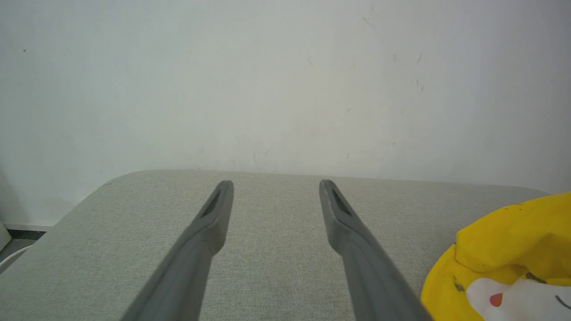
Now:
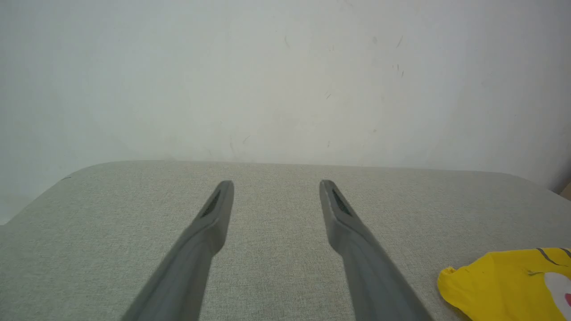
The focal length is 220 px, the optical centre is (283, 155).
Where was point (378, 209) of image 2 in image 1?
[400, 221]
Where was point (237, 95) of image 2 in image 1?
[262, 109]
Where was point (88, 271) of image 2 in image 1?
[135, 269]
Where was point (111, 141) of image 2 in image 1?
[144, 151]
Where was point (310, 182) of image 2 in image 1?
hidden
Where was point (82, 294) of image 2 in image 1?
[132, 290]
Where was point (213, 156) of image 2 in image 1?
[237, 166]
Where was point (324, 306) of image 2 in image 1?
[349, 310]
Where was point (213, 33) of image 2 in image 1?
[242, 53]
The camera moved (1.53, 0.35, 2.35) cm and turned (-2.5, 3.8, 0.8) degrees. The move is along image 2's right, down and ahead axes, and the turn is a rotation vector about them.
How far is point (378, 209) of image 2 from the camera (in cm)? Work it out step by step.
Same point in image 1: (400, 221)
Lens distortion: small
Without the rotation = (400, 221) rotated by (2.5, -3.8, -0.8) degrees = (381, 207)
Parallax in x = 381 - 378 = 3 px, too small to triangulate
Depth by eye ≈ 32.1 cm
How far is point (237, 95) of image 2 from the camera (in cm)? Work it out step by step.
Same point in image 1: (262, 109)
Lens distortion: small
Without the rotation = (262, 109) rotated by (2.5, -3.8, -0.8) degrees = (246, 99)
Parallax in x = 246 - 237 = 9 px, too small to triangulate
Depth by eye ≈ 51.6 cm
